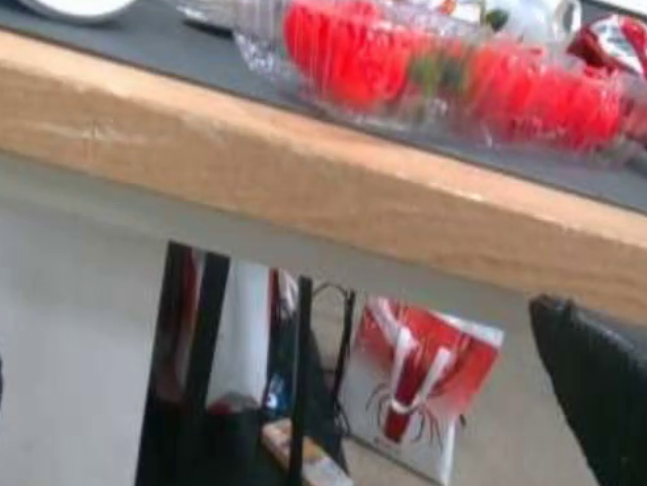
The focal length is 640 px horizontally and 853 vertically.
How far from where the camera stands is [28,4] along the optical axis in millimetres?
219

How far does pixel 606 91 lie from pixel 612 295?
0.294 feet

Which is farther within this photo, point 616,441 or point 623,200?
point 623,200

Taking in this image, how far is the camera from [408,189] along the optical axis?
0.198 m

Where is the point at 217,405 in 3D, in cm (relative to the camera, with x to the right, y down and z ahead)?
(-20.3, 23.6, 120.9)

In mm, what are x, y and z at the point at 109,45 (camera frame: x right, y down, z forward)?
(-74, -52, 216)

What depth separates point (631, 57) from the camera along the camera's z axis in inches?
14.75

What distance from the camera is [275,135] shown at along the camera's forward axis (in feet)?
0.621

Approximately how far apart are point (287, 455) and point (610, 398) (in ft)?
3.765

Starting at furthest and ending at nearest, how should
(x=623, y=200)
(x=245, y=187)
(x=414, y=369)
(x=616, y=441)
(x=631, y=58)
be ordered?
(x=414, y=369), (x=631, y=58), (x=623, y=200), (x=245, y=187), (x=616, y=441)

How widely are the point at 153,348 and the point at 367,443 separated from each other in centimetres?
73.1

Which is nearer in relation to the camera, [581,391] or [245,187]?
[581,391]

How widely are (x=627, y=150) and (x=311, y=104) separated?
0.153 meters

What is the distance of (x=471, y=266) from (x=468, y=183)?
19 millimetres

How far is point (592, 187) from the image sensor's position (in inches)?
9.94

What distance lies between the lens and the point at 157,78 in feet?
0.666

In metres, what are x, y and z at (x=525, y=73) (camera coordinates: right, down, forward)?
(0.074, -0.047, 0.256)

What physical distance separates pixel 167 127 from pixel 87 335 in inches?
29.95

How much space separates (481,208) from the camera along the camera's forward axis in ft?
0.667

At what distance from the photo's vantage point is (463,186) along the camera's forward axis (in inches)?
8.17

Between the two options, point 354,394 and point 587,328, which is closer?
point 587,328

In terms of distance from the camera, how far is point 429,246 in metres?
0.204

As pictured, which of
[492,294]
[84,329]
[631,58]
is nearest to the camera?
[492,294]
